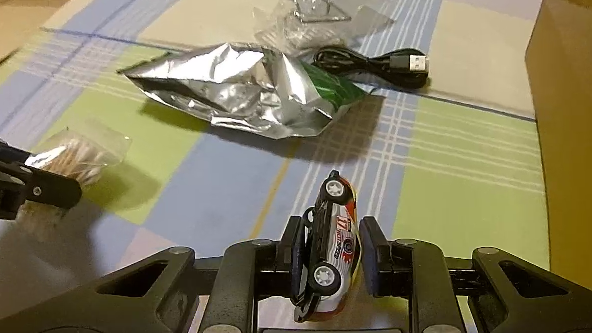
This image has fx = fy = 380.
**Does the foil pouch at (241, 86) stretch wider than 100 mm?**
no

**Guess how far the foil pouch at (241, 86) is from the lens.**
The depth is 25.3 cm.

